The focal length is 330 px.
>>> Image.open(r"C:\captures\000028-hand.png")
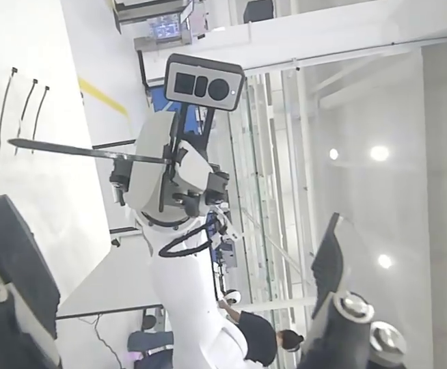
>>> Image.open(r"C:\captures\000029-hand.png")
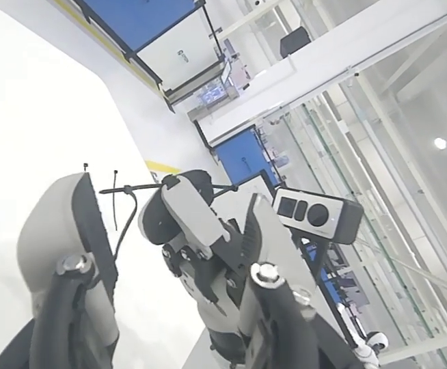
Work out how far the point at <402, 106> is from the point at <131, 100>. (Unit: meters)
3.53m
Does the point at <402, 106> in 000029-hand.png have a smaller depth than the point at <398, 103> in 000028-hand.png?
No
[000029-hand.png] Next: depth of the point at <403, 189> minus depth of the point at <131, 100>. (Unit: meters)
1.98m
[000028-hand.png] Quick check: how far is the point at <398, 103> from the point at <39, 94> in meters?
3.75m
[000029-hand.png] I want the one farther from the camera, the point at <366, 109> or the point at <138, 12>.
The point at <366, 109>
